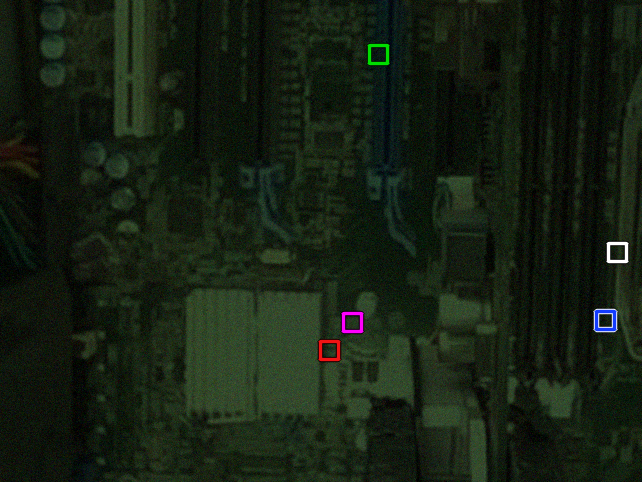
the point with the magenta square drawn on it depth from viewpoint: 31.1 cm
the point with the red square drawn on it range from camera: 31.3 cm
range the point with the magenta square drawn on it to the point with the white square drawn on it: 9.1 cm
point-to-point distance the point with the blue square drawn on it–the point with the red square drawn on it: 9.3 cm
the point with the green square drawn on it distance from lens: 28.6 cm
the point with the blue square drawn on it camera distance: 30.1 cm
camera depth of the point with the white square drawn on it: 29.7 cm
